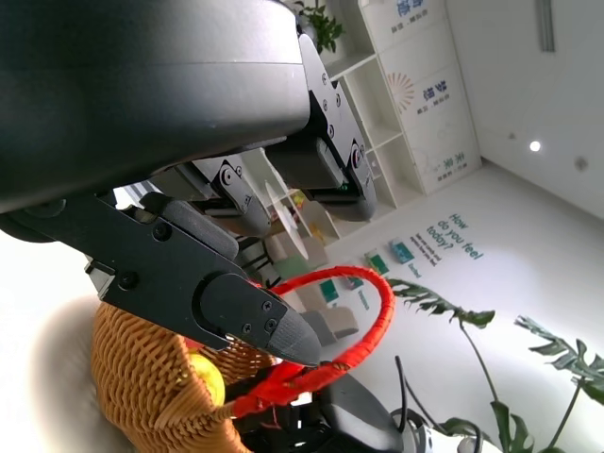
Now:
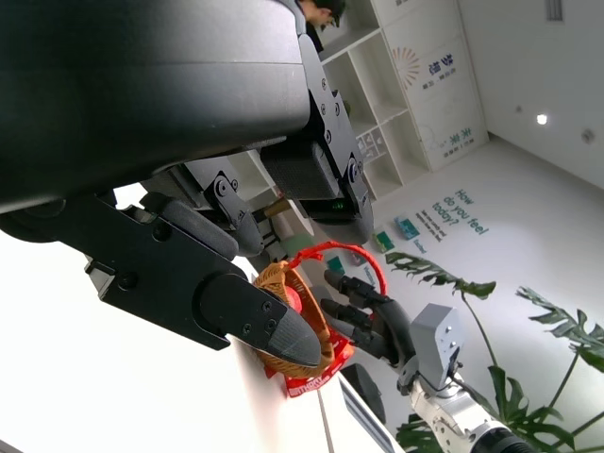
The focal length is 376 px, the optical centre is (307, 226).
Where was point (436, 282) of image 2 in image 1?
[435, 311]
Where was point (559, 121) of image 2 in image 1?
[552, 149]
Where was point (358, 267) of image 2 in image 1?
[352, 291]
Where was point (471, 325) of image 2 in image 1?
[469, 355]
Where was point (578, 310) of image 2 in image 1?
[578, 340]
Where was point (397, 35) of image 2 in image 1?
[392, 61]
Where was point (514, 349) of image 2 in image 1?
[512, 379]
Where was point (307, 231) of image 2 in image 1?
[300, 254]
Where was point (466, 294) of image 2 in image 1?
[465, 323]
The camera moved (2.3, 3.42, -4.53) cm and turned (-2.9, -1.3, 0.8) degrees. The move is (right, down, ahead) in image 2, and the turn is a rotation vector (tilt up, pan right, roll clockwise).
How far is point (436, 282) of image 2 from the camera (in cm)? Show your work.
In image 1: (435, 311)
Lens distortion: small
Without the rotation = (435, 311) rotated by (2.9, 1.3, -0.8) degrees = (444, 290)
Shift in x = 444 − 436 = 8 px, too small to triangulate
Depth ≈ 195.5 cm
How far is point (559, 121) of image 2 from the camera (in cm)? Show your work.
In image 1: (552, 149)
Lens distortion: small
Without the rotation = (552, 149) rotated by (2.9, 1.3, -0.8) degrees = (566, 124)
Shift in x = 566 − 559 = 7 px, too small to triangulate
Depth ≈ 296.2 cm
